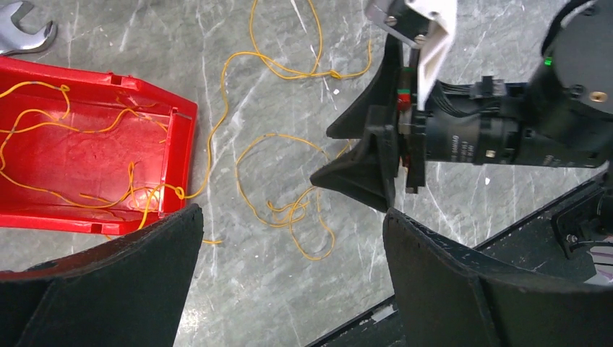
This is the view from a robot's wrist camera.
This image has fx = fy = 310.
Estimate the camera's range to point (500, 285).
6.0 centimeters
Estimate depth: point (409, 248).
11.1 centimeters
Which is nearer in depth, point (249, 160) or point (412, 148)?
point (412, 148)
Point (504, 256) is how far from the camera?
42.7 centimeters
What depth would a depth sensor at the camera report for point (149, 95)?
25.0 centimeters
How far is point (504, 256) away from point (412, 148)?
32.4 centimeters
